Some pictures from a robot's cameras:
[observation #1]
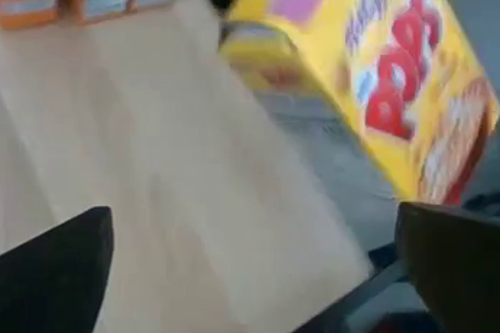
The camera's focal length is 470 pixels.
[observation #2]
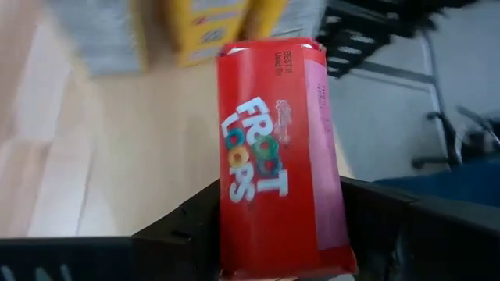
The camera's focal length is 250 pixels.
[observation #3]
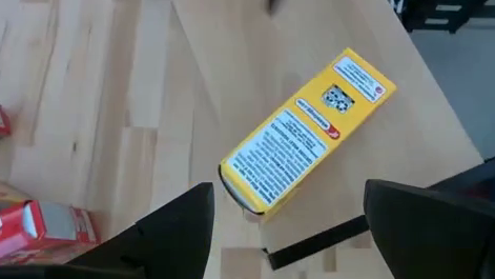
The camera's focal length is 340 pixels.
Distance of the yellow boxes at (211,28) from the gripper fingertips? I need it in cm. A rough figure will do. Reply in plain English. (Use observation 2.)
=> About 13 cm straight-line.
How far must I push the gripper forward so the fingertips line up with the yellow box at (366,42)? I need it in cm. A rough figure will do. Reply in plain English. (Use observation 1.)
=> About 8 cm.
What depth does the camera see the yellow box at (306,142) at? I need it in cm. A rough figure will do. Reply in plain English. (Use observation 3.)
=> 21 cm.
